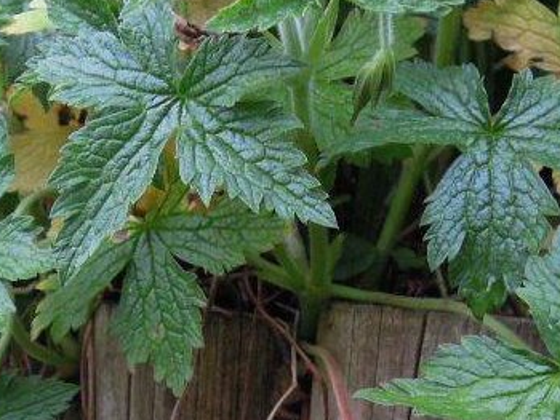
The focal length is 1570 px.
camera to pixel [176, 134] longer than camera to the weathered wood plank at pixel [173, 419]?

nope

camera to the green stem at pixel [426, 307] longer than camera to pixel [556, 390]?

yep

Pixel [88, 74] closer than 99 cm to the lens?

yep

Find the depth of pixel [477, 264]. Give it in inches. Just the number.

20.4

